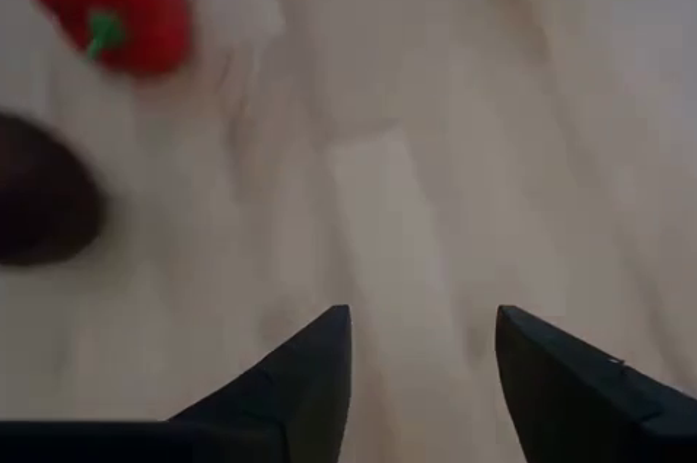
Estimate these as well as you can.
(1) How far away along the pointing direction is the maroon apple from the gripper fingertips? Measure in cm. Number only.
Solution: 7.7
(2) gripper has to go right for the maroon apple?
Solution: No.
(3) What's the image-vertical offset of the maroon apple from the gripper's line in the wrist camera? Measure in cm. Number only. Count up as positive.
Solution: +1.4
